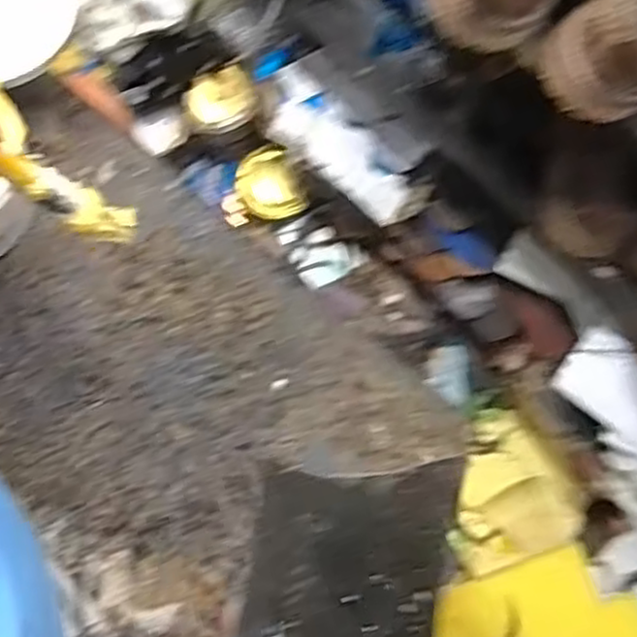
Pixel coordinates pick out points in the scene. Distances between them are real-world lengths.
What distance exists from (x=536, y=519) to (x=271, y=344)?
24.44 inches

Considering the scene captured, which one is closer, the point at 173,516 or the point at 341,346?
the point at 173,516

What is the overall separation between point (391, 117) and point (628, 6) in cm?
47.2

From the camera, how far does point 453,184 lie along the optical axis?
0.911m

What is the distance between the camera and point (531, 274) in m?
0.886

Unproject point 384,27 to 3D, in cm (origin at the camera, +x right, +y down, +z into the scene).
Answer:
(8.4, -37.5, 92.7)

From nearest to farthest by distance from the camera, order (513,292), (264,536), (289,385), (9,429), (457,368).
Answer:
1. (264,536)
2. (9,429)
3. (289,385)
4. (513,292)
5. (457,368)

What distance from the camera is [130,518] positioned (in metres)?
0.470

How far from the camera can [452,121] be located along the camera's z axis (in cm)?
89.9

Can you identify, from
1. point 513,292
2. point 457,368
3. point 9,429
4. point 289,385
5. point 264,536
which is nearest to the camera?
point 264,536

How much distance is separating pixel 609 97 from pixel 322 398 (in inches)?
11.70

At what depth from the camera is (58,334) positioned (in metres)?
0.488

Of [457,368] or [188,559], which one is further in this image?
[457,368]

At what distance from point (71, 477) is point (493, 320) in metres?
0.614

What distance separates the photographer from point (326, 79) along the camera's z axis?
93.0 cm

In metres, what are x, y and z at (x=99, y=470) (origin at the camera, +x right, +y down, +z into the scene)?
(-0.138, 0.094, 0.471)

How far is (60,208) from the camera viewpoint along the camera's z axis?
34.9 centimetres

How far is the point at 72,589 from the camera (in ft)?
1.491

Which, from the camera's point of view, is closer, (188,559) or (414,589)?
(414,589)

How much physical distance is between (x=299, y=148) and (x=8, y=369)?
1.759ft

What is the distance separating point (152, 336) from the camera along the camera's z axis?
503 millimetres

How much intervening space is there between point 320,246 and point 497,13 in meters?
0.552

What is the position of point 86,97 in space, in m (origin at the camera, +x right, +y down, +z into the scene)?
(-0.184, -0.176, 0.562)
